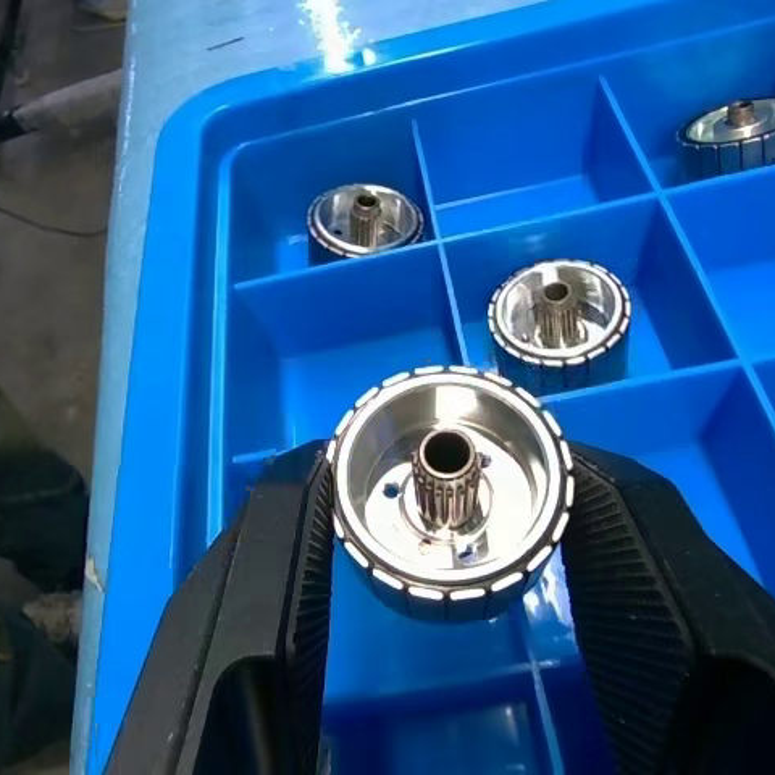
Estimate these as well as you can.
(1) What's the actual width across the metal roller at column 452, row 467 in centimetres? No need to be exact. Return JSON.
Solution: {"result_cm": 3}
